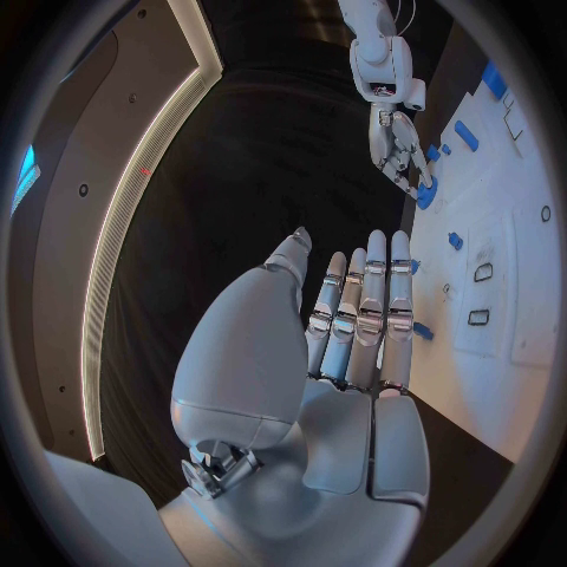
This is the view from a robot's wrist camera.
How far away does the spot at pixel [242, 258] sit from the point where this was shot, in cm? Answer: approximately 62.1cm
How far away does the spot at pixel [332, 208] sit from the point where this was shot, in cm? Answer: approximately 59.8cm
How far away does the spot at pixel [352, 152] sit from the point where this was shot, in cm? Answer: approximately 62.4cm
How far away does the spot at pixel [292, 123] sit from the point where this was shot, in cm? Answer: approximately 69.5cm
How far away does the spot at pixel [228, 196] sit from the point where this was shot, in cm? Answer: approximately 67.5cm
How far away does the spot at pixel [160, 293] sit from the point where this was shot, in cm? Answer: approximately 65.3cm
